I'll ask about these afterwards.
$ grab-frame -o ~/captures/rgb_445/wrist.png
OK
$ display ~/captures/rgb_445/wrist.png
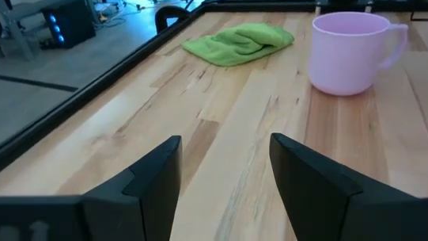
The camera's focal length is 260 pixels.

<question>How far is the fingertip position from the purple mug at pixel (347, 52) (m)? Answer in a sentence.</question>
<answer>The purple mug at pixel (347, 52) sits 0.258m from the gripper's fingertips.</answer>
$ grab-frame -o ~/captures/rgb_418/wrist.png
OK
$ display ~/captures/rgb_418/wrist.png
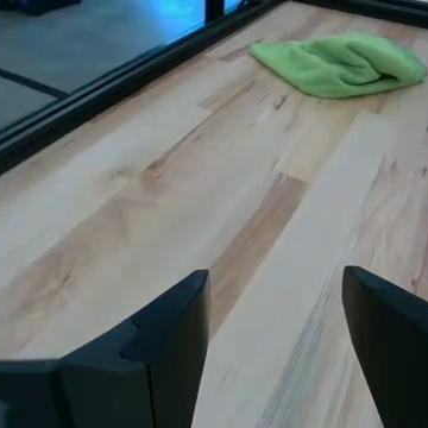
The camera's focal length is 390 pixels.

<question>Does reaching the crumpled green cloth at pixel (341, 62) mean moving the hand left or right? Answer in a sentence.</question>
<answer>The lateral correction needed for the crumpled green cloth at pixel (341, 62) is to the right.</answer>
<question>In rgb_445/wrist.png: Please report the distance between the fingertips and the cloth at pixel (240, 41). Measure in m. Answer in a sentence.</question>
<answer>The Euclidean distance from the gripper fingertips to the cloth at pixel (240, 41) is 0.362m.</answer>
